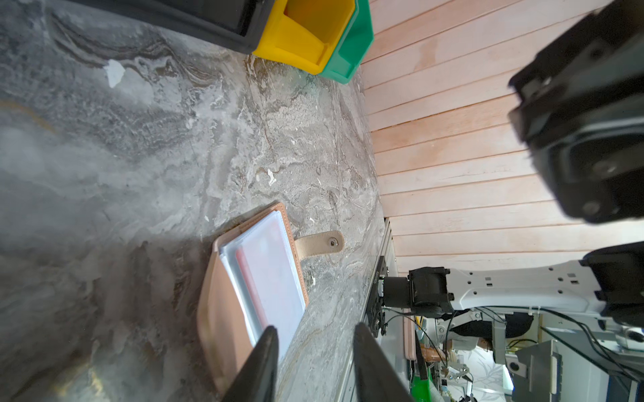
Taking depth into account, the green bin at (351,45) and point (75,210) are 36 centimeters apart.
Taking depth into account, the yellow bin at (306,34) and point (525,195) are 75 centimeters apart.
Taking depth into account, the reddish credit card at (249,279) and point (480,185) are 75 centimeters apart.
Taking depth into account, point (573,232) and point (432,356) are 58 centimeters apart.
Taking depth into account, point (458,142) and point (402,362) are 65 centimeters apart.
